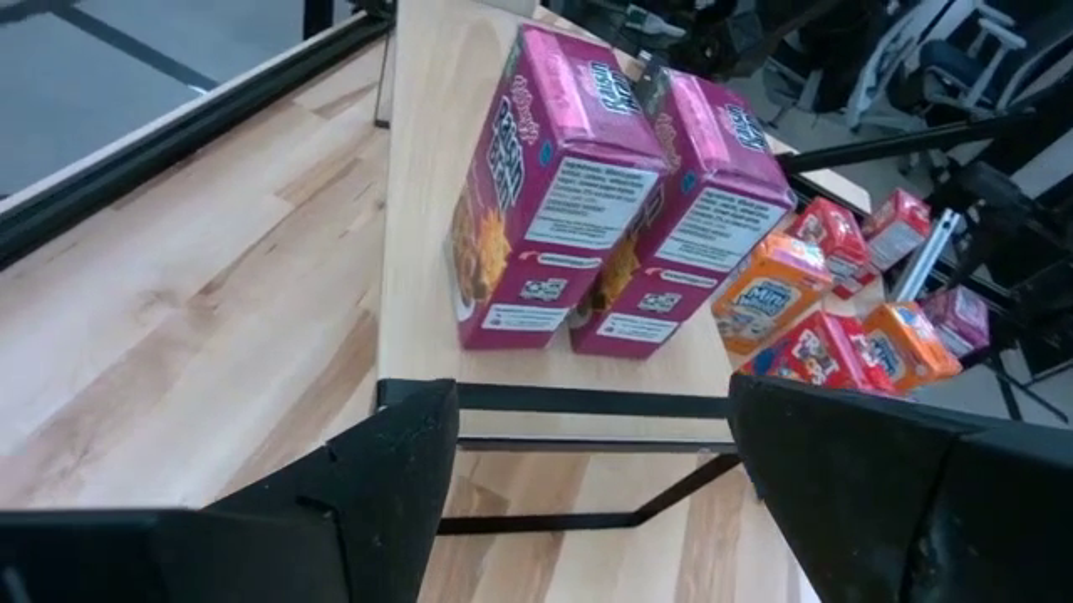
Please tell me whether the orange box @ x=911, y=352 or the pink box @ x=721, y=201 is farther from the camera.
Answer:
orange box
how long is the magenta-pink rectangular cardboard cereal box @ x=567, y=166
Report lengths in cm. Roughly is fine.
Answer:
14
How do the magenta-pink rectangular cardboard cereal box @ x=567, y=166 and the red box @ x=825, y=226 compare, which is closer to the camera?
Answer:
magenta-pink rectangular cardboard cereal box
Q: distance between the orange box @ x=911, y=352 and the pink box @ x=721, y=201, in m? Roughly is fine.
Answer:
0.37
